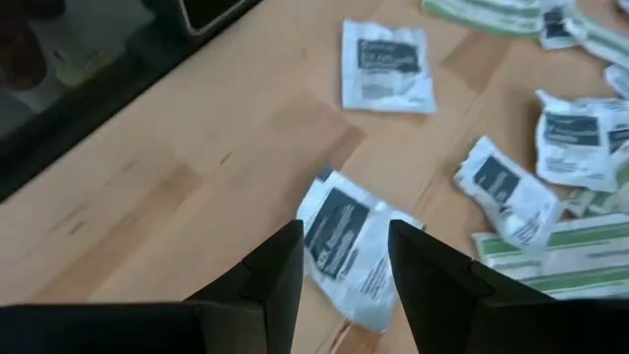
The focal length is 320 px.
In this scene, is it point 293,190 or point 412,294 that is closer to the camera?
point 412,294

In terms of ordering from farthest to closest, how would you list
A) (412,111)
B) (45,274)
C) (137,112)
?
(412,111) > (137,112) > (45,274)

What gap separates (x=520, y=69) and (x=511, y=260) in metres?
0.124

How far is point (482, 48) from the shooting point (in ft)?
0.657

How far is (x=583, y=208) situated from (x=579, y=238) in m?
0.019

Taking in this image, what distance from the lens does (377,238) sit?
143 millimetres

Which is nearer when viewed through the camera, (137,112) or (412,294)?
(412,294)

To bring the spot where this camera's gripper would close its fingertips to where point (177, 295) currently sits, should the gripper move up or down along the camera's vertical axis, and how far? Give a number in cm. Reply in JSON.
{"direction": "down", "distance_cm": 2.7}

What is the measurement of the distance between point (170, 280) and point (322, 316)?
0.062 meters

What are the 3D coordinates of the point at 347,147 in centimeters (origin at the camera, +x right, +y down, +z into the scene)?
(1.3, -1.5, 15.8)

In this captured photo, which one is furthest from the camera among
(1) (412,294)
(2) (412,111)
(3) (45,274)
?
(2) (412,111)

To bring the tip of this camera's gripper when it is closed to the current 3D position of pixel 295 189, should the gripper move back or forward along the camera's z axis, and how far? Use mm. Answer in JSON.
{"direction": "forward", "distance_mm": 36}

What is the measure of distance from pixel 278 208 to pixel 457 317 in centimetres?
9.1

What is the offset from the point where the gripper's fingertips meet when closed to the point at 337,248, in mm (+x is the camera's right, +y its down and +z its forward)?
(-3, 12, 28)

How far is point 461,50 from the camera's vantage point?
19.6cm

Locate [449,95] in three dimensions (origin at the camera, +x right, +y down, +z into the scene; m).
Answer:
(0.074, -0.046, 0.182)

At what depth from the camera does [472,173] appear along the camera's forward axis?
164 millimetres

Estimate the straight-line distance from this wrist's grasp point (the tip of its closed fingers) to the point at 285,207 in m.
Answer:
0.042

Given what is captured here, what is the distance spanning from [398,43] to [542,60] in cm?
10.3

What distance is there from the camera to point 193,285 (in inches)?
4.87

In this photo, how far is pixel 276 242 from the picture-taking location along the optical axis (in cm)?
8.6

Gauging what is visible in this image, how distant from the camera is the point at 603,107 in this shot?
19.8 centimetres

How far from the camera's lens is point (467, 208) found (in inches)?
6.25

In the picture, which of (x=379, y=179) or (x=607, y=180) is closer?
(x=379, y=179)

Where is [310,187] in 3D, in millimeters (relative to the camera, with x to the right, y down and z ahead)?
(-5, 5, 147)

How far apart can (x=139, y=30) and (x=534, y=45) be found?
0.785ft

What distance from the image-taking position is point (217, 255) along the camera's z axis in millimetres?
129
